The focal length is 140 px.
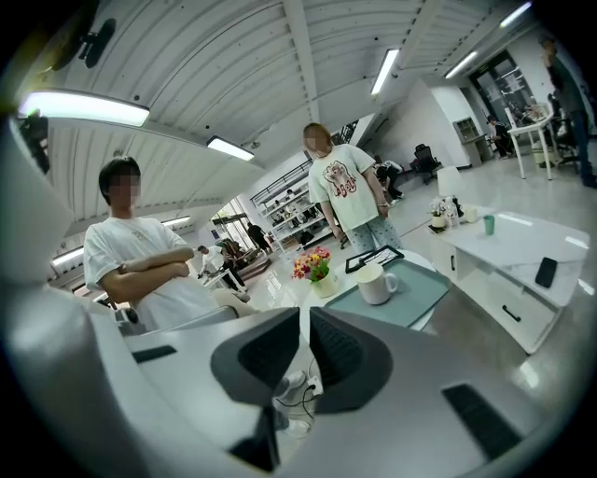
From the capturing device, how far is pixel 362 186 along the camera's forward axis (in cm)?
92.2

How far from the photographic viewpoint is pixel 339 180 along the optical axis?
951 millimetres

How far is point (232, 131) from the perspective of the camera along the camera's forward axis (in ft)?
6.509

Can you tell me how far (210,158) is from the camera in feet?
7.364

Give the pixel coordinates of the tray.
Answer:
(410, 294)

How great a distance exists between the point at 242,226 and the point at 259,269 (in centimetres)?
174.7

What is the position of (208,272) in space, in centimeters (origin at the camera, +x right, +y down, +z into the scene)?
(-221.9, 85.1, 292.4)

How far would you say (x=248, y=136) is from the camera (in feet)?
7.807

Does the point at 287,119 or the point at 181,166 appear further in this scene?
the point at 287,119

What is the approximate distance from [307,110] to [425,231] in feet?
10.406

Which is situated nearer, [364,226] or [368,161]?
[368,161]

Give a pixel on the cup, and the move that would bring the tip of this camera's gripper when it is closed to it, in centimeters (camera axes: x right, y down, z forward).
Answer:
(376, 284), offset (19.6, 6.9, 21.6)

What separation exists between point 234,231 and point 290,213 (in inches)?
90.98

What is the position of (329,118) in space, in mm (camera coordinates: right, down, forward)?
(708, -3022, 2936)

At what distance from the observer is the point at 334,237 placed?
3.414m

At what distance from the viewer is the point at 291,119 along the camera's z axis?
2.485 meters

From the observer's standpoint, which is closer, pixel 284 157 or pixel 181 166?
pixel 181 166

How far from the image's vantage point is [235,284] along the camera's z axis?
304.1cm

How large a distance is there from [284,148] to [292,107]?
5.033 feet
